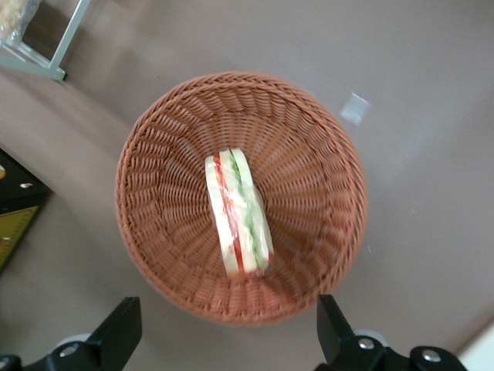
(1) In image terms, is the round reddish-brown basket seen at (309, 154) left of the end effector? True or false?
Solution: False.
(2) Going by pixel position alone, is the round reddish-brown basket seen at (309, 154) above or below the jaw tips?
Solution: Above.
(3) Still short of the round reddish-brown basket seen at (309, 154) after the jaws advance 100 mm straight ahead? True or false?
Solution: True.
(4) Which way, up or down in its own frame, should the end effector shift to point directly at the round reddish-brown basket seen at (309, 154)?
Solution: Up.
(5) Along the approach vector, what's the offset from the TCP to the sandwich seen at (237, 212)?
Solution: 14.6 cm.
